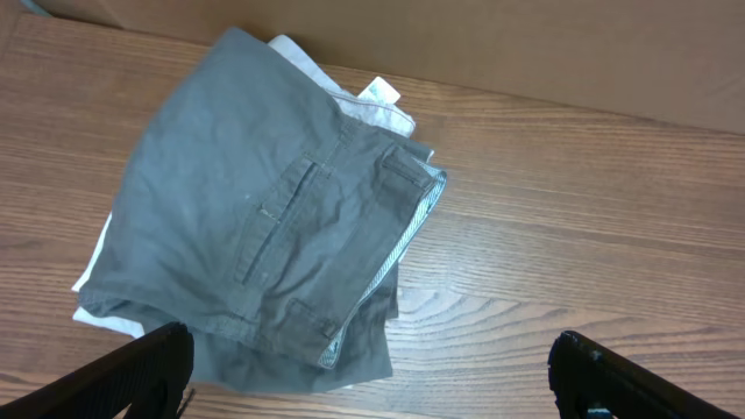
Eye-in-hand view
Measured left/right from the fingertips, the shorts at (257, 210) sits 4.0in to the left.
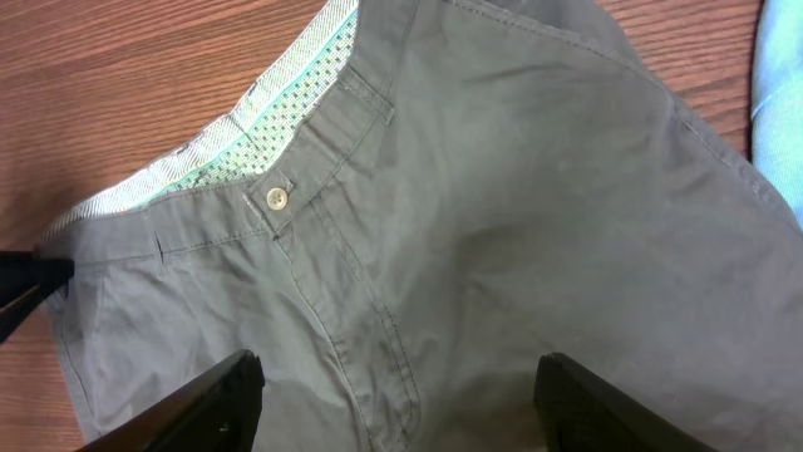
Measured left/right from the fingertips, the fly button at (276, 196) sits 3.3in to the left.
